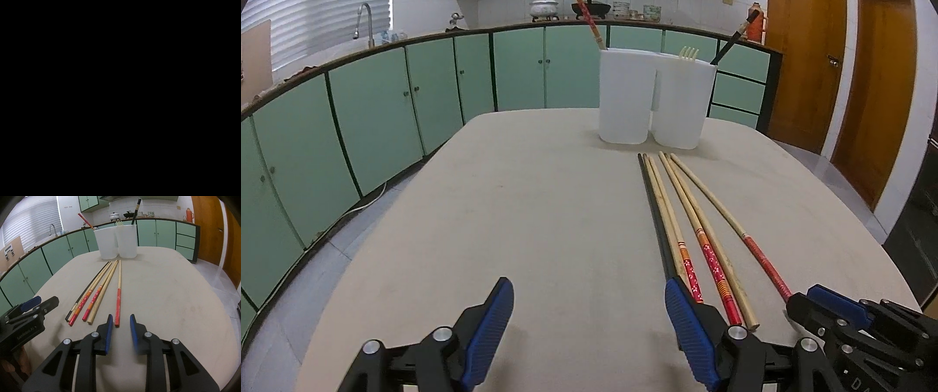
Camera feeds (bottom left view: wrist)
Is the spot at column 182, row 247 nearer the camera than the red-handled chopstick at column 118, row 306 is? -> nope
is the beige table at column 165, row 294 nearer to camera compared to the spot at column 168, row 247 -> yep
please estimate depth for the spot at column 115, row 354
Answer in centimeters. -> 9.4 centimeters
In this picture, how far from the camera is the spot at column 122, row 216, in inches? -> 64.4 inches
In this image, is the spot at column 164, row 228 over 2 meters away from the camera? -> nope
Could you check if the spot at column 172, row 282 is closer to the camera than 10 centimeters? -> nope
